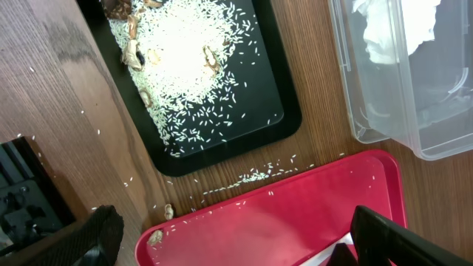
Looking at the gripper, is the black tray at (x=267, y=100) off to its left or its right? It's right for the black tray at (x=267, y=100).
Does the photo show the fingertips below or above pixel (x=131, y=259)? The fingertips appear above pixel (x=131, y=259) in the photo.
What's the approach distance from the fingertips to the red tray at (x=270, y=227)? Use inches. 7.8 inches along the approach axis.
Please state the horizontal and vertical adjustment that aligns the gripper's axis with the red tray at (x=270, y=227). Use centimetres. It's 5.2 centimetres right and 22.3 centimetres down.
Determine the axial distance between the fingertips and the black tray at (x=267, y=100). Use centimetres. That'd be 23.5 centimetres.
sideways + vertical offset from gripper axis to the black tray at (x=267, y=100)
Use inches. Shift 1.6 inches right and 1.1 inches down.
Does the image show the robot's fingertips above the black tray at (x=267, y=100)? No.
